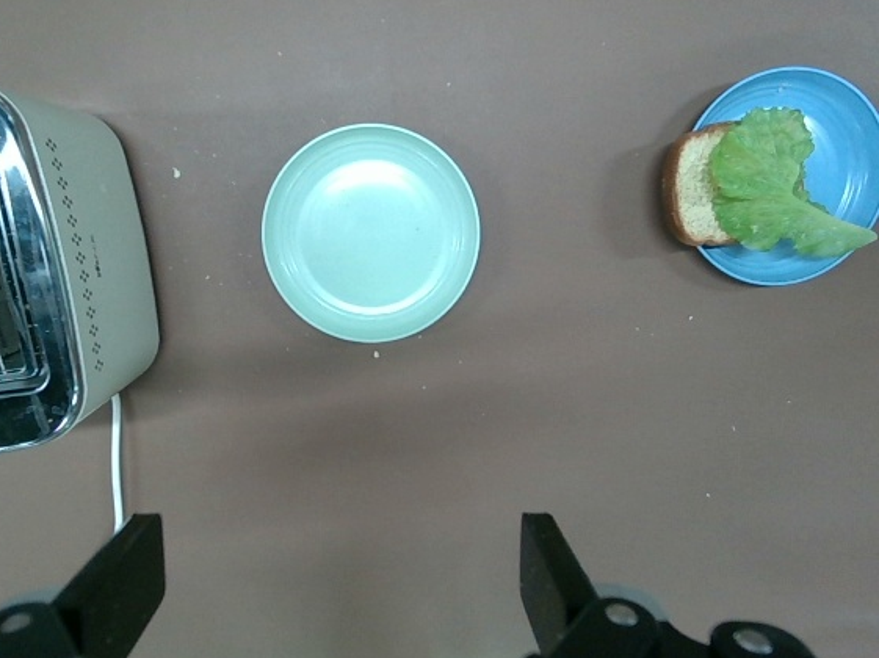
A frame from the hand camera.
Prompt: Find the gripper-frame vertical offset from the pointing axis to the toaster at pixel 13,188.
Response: Up: 11.1 cm

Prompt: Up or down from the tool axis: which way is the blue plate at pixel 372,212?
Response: Up

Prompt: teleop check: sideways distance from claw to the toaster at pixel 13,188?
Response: Left: 22.6 cm

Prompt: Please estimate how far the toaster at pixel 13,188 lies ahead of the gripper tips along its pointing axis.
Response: 23.0 cm

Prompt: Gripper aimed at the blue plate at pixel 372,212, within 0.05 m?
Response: Nope

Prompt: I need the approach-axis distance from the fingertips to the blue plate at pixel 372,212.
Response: 41.3 cm

